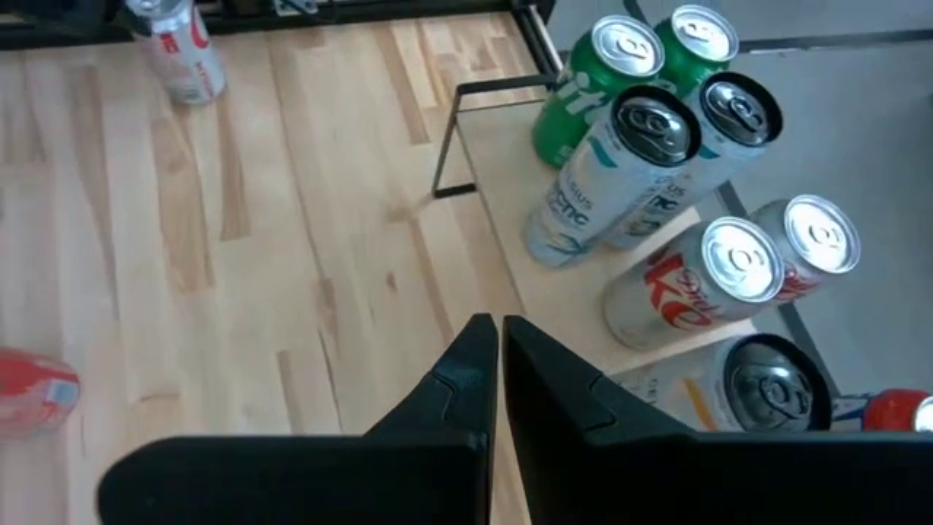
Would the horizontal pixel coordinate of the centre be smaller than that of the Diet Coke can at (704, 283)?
yes
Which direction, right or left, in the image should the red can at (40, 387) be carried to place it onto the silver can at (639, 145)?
right
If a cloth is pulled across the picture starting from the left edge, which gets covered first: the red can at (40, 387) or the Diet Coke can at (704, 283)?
the red can
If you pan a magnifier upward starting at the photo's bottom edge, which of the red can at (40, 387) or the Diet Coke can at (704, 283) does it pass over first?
the red can
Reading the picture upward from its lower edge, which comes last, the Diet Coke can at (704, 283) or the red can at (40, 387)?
the Diet Coke can
